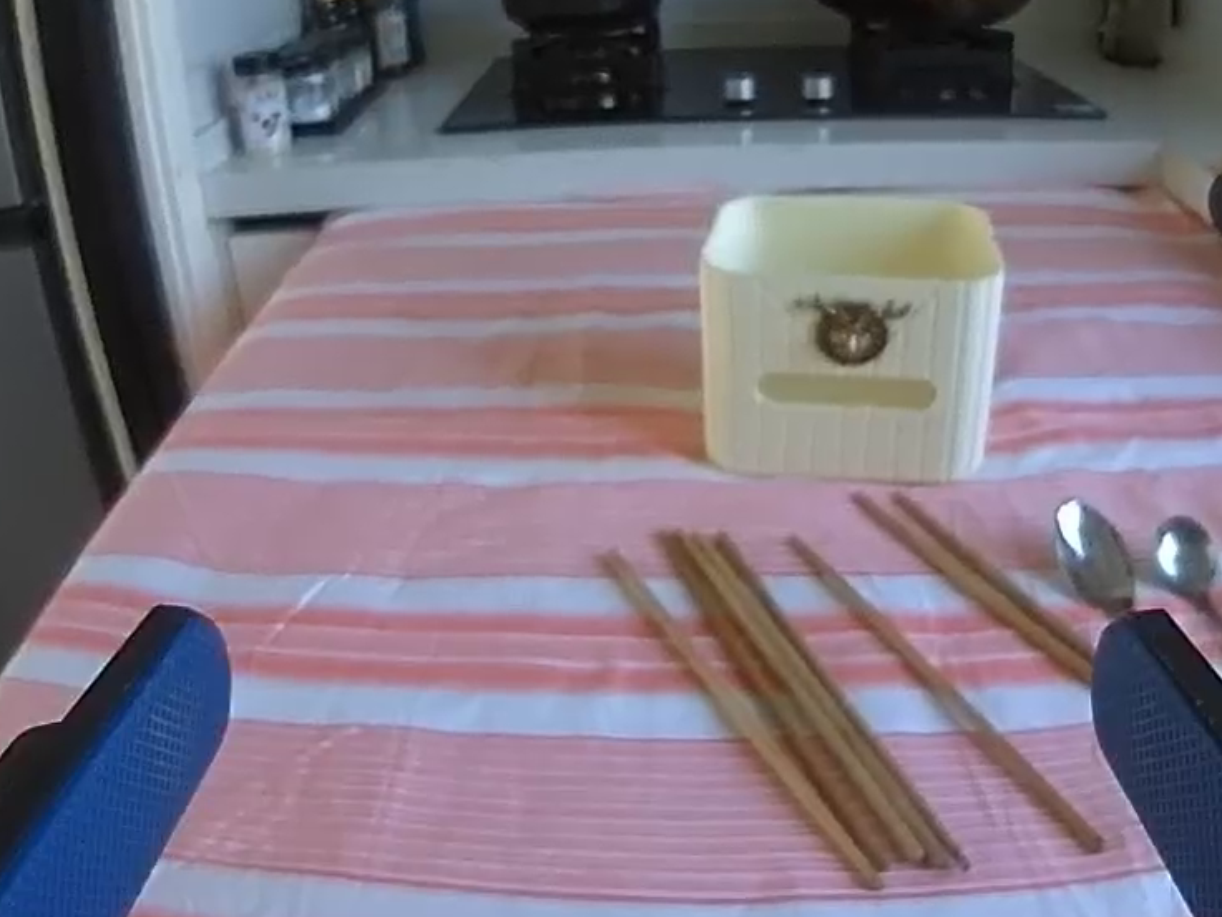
Prompt: Find the depth of the cream utensil box at (845, 308). Use inches. Format: JSON
Response: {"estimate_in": 20.6}

Prompt: Teleop here, how wide is the cream utensil box at (845, 308) so I can set the jaws, in inches? Format: JSON
Response: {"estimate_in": 6.1}

Prompt: Please tell me the depth of the wooden chopstick at (957, 705) as seen from the camera. Use inches. Format: JSON
Response: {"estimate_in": 15.8}

